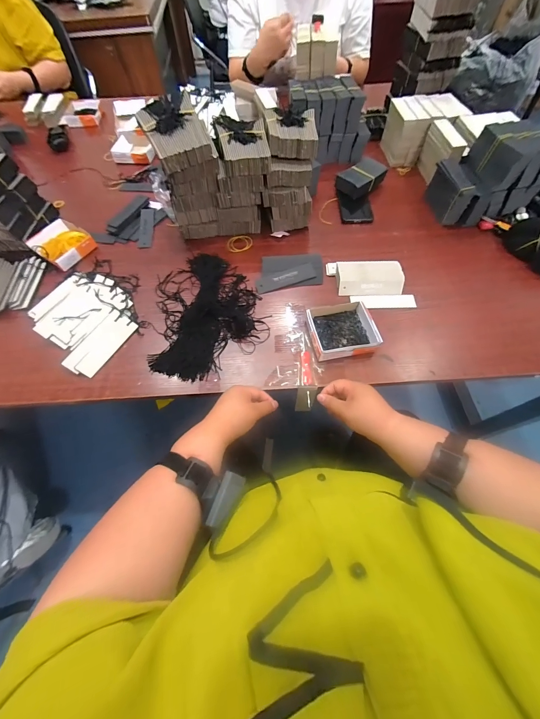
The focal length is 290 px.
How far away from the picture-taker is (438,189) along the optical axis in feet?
2.26

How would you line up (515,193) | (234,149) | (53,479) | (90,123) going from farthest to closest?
(53,479) → (90,123) → (515,193) → (234,149)

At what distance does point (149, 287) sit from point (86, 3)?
1.93 meters

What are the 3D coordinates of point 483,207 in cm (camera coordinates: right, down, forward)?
(48.6, -34.8, 65.1)

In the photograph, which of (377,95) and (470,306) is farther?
(377,95)

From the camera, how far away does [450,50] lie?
69.4 centimetres

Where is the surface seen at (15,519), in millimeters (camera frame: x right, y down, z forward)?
(-723, 456, 812)

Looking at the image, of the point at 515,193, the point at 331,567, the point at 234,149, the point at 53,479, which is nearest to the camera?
the point at 331,567

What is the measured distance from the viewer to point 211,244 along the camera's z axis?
674 mm

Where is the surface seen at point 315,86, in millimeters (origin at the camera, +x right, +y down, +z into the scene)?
(117, -699, 729)

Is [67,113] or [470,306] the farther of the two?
[67,113]

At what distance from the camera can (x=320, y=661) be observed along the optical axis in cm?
16.5

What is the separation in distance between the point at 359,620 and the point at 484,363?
0.50 m

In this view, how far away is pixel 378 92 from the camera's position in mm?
1118

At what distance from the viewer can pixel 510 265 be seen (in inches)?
23.21

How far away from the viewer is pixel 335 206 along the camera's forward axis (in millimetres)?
720

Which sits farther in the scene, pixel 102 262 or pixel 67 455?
pixel 67 455

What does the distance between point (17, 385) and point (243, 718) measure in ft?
1.95

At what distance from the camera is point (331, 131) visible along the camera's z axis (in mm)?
752

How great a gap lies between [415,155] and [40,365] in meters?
1.03

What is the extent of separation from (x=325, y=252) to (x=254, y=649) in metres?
0.67

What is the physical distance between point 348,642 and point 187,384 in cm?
39.9

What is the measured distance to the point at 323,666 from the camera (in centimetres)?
16.3
